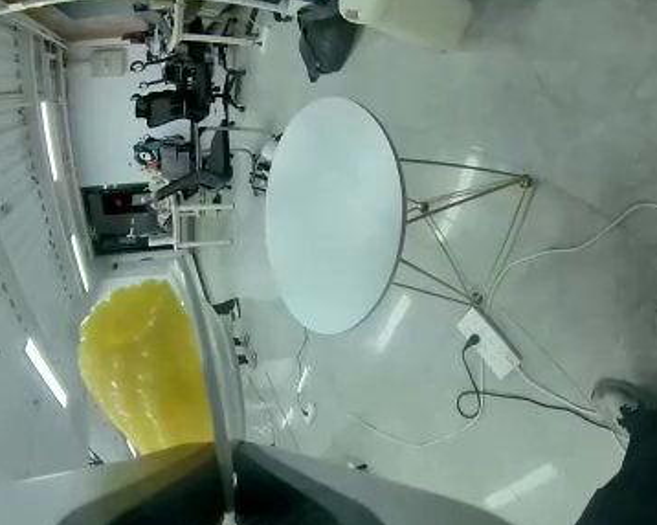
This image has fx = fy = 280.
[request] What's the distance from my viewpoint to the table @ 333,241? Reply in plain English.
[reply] The estimated depth of the table @ 333,241 from the camera is 542 millimetres.
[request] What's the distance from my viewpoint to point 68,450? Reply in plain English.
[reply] The estimated depth of point 68,450 from the camera is 2097 millimetres.
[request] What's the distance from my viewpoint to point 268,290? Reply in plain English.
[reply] The estimated depth of point 268,290 from the camera is 2388 millimetres.
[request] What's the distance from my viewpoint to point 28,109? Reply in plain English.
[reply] The estimated depth of point 28,109 from the camera is 2191 millimetres.
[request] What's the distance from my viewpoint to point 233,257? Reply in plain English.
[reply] The estimated depth of point 233,257 from the camera is 3227 millimetres.
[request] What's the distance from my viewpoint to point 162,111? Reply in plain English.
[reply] The estimated depth of point 162,111 from the camera is 2445 millimetres.
